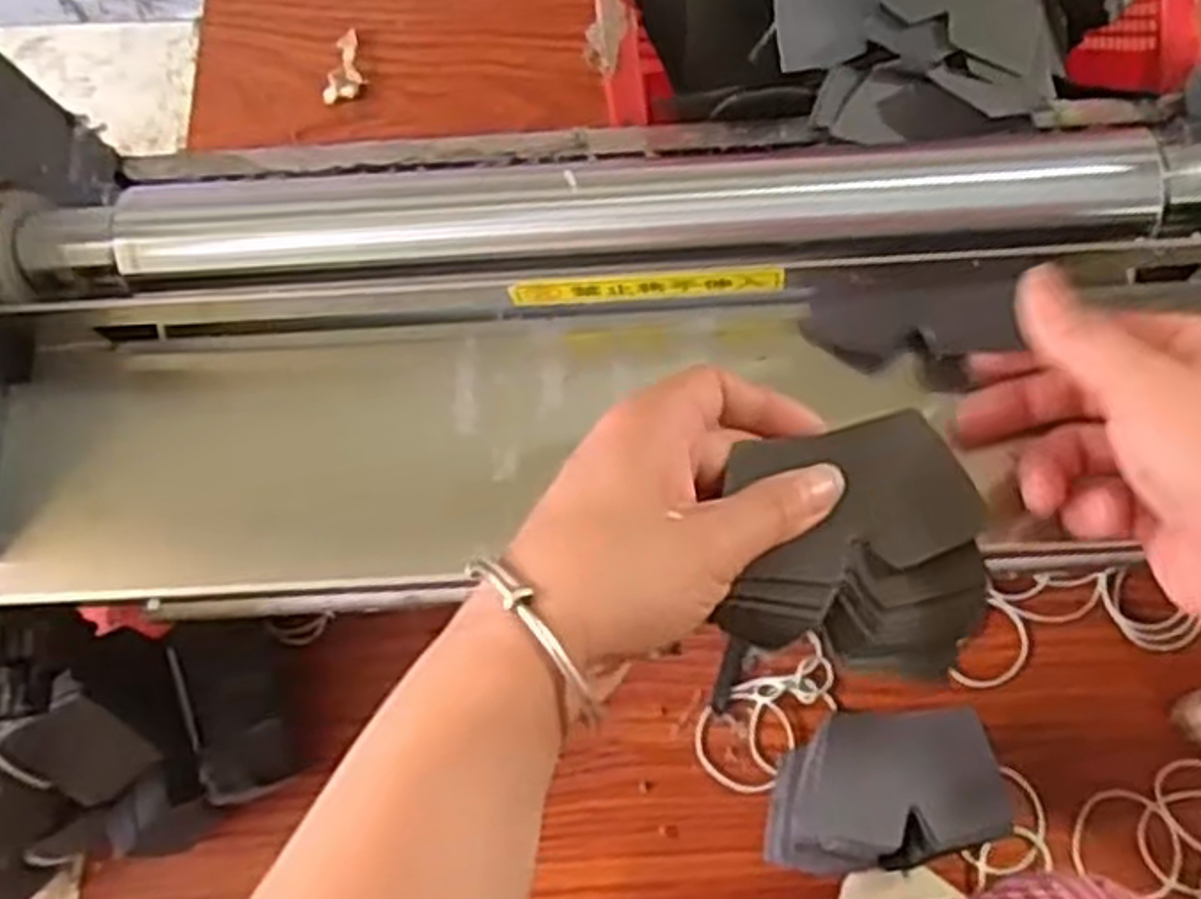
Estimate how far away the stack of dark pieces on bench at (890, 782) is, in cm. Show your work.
Opposite edges: (767, 813), (1015, 803)
True size ≈ 11.6 cm
Size in pixels = √((1015 − 767)² + (813 − 803)²) = 248 px
Focal length ≈ 1130 px
Distance from the camera = focal length × true size ÷ size in pixels = 1130 × 11.6 ÷ 248 = 52.9 cm
